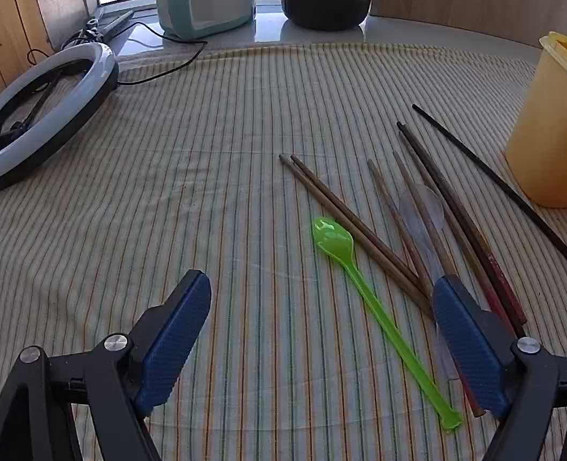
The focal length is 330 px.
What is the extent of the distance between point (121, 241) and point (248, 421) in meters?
0.155

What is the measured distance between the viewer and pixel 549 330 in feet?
0.591

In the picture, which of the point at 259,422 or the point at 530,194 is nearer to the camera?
the point at 259,422

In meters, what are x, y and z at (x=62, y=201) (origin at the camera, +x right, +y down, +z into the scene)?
(-0.202, -0.019, 0.251)

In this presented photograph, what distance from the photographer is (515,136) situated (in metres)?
0.260

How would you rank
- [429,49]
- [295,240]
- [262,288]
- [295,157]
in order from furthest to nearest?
[429,49] → [295,157] → [295,240] → [262,288]

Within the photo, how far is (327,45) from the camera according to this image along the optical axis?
405 mm

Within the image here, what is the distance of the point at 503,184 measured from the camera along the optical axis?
0.259 metres

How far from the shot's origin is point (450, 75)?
14.95 inches

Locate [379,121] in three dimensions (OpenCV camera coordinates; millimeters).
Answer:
(97, -110, 313)

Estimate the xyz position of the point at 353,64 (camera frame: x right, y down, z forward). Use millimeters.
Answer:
(89, -213, 381)

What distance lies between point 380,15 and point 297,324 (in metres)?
0.595

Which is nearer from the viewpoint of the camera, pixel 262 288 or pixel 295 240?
pixel 262 288

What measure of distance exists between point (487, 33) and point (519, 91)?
0.285 meters

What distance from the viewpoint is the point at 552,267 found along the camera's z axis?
210mm

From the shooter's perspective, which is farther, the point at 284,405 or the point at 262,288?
the point at 262,288

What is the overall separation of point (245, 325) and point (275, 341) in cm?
2.1

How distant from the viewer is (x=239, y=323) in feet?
0.656

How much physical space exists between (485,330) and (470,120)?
332mm

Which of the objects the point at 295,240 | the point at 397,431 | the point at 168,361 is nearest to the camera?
the point at 168,361

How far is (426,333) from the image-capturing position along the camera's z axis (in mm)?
192

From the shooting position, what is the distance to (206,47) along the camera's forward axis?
414 mm

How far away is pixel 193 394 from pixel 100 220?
6.04 inches
